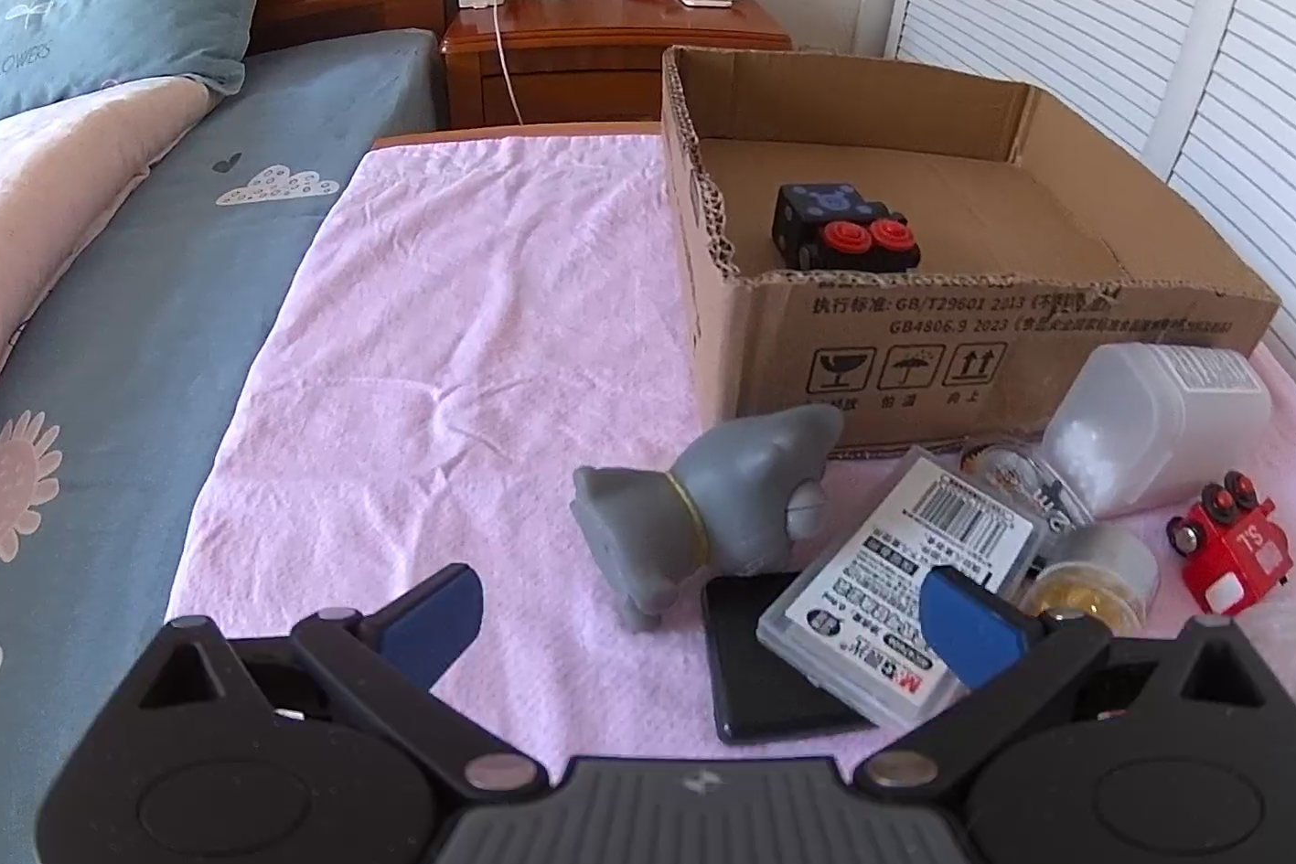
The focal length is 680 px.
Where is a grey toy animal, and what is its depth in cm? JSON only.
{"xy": [742, 495], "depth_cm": 17.5}
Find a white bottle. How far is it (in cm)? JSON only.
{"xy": [1148, 424], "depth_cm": 19.1}
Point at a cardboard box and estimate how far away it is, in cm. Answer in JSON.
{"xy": [1056, 247], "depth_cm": 33.6}
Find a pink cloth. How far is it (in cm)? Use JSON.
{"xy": [477, 334], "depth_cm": 27.3}
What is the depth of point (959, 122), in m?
0.401
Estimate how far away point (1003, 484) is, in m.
0.223
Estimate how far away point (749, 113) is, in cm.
38.7
